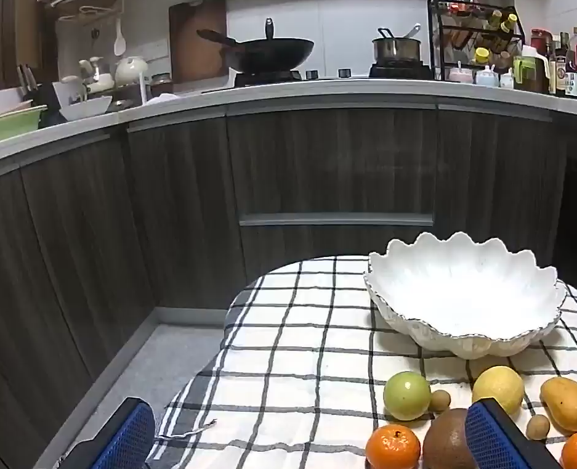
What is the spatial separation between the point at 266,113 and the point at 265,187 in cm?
22.3

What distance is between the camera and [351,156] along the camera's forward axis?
1.046 metres

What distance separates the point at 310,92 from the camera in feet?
3.199

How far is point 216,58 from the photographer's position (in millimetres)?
1516

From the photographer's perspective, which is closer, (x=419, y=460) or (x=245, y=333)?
(x=419, y=460)

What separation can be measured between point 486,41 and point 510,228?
29.46 inches

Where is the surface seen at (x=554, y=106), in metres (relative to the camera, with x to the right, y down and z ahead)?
(0.732, -0.396, 0.839)

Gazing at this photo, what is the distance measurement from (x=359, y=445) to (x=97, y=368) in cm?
97.3

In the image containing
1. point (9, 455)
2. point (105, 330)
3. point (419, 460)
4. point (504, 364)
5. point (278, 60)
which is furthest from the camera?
point (278, 60)

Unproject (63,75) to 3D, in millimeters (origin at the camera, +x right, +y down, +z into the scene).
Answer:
(-1098, -821, 1511)

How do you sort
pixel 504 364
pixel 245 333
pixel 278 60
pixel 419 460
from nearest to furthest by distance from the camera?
pixel 419 460 < pixel 504 364 < pixel 245 333 < pixel 278 60

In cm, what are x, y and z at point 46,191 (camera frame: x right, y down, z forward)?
(-62.4, -13.3, 83.7)

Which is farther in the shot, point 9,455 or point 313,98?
point 313,98

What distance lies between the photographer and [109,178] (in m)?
1.101

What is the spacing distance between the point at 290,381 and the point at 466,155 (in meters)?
0.852

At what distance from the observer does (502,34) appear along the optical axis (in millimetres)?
1120

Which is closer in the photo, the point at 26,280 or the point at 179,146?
the point at 26,280

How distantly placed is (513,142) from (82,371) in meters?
1.397

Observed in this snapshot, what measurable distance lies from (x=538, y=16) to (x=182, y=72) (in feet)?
4.982

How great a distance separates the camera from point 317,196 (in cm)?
110.8

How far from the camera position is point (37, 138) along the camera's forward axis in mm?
776

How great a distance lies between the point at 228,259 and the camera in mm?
1236

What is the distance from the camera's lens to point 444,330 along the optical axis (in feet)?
1.504
